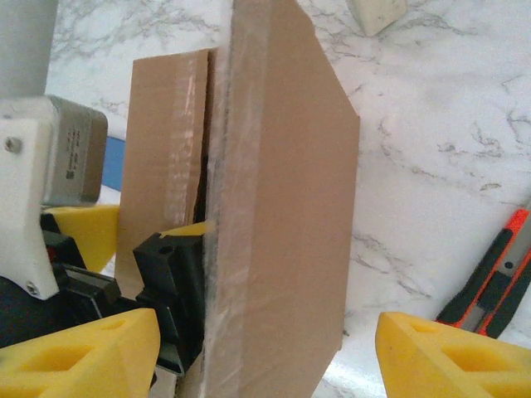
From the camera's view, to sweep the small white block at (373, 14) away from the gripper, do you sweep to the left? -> no
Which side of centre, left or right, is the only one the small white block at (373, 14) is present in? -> right
